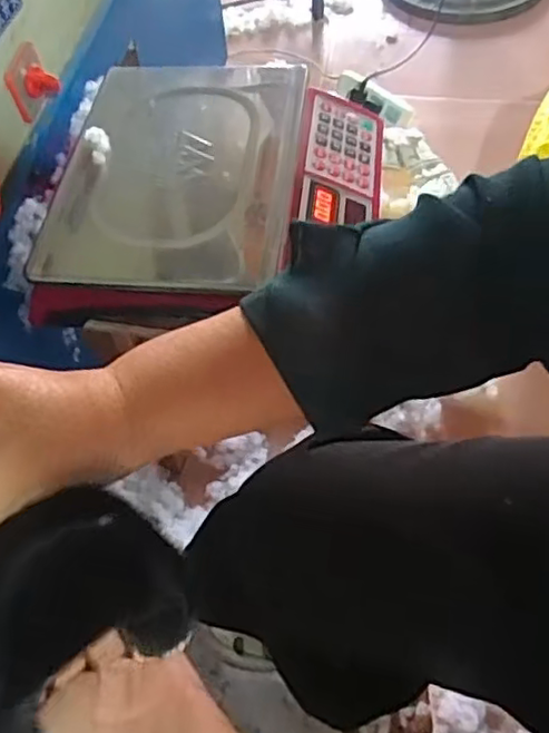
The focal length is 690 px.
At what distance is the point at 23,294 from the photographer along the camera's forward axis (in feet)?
2.17

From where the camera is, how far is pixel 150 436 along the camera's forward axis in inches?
11.71

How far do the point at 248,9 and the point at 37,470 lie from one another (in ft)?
5.20

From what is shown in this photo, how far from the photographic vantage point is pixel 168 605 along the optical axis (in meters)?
0.28

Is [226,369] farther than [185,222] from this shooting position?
No

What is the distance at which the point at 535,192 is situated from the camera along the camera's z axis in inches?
12.15

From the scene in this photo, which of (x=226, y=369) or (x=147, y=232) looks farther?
(x=147, y=232)

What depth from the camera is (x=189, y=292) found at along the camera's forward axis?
582mm

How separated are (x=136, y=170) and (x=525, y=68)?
1194 millimetres

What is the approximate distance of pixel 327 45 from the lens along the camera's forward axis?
1503mm

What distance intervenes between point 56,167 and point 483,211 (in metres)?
0.50

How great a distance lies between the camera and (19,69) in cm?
62.2

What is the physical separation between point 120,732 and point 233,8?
160.5 cm

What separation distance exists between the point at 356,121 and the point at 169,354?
51.8 centimetres

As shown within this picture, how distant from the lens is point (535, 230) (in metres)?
0.29

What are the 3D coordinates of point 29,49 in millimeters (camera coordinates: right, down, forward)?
(-243, -316, 635)

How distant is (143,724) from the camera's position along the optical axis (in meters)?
0.29

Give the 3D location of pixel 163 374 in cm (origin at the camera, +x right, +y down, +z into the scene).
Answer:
(-4.9, 0.1, 30.1)

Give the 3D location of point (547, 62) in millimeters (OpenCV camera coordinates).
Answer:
(644, -725, 1549)

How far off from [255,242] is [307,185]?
158mm
